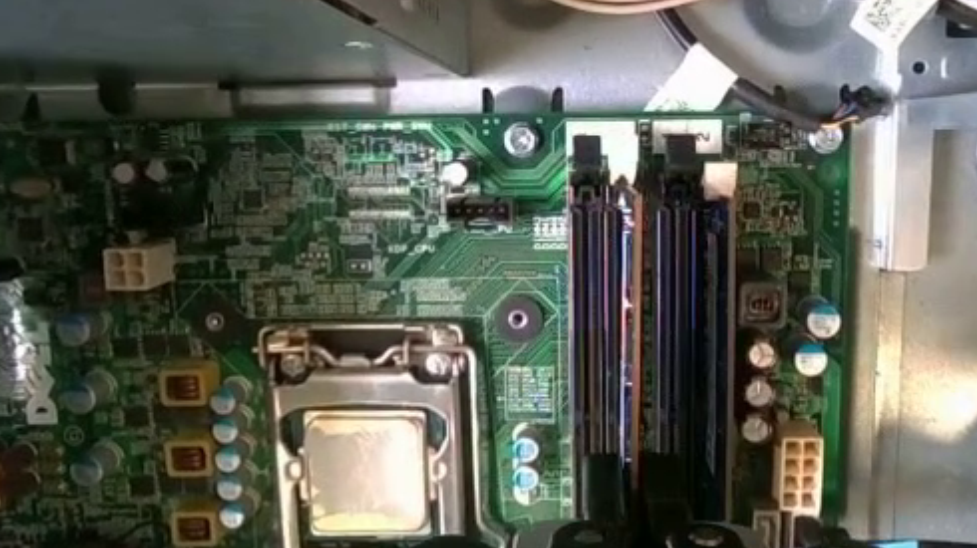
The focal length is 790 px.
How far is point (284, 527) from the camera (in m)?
0.20
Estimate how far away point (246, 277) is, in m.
0.19
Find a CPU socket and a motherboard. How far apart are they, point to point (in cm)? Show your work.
CPU socket: pixel (375, 417), depth ≈ 19.2 cm
Motherboard: pixel (252, 357), depth ≈ 19.4 cm
Offset across the image ≈ 3.4 cm
Depth offset = 19.4 - 19.2 = 0.2 cm
Straight-line distance = sqrt(offset across the image^2 + depth offset^2) = sqrt(3.4^2 + 0.2^2) = 3.4 cm
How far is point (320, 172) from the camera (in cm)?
18.8
